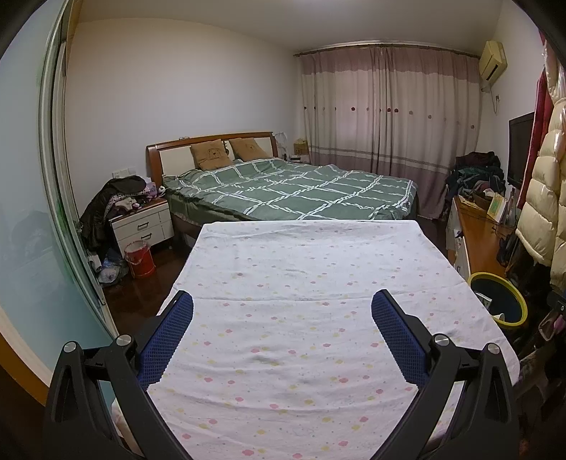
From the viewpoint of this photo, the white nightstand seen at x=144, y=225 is 1.68 m away.
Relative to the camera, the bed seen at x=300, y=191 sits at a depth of 1.67 m.
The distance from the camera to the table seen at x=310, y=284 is 0.39 m.
